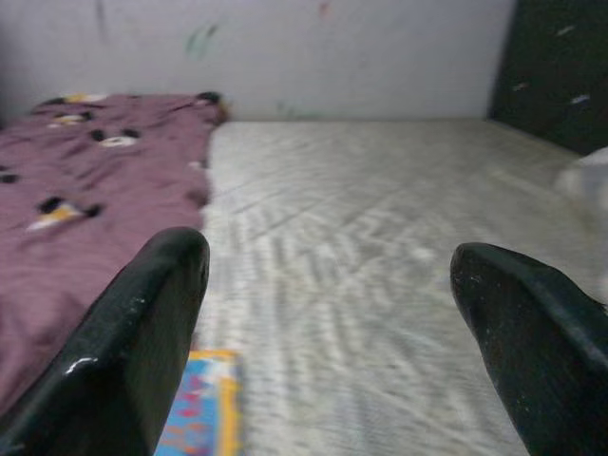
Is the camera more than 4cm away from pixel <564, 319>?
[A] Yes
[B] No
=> [A]
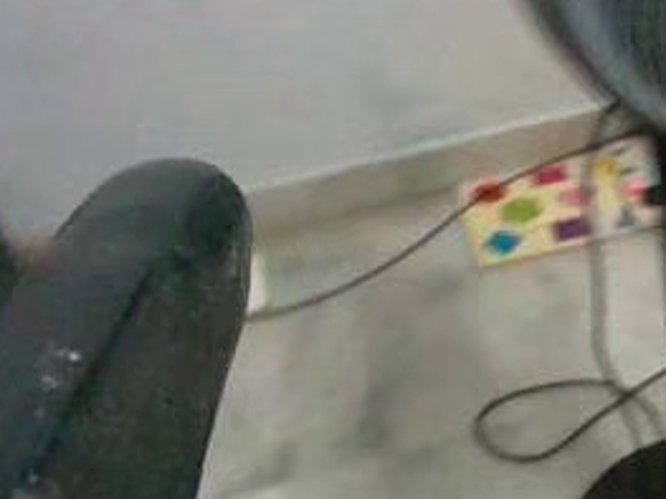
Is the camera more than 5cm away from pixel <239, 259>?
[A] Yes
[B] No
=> [A]
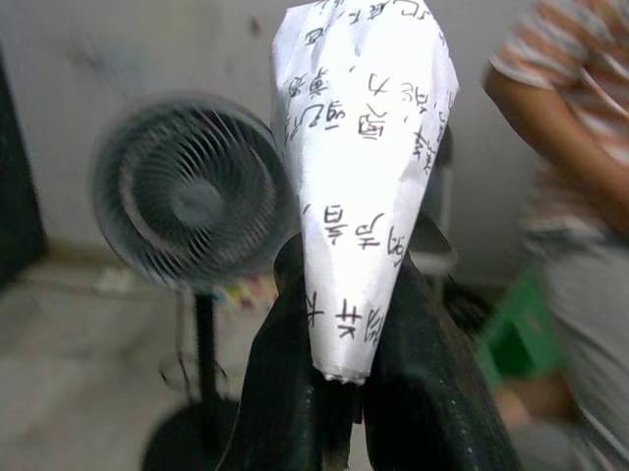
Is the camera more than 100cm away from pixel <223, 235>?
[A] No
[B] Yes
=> [A]
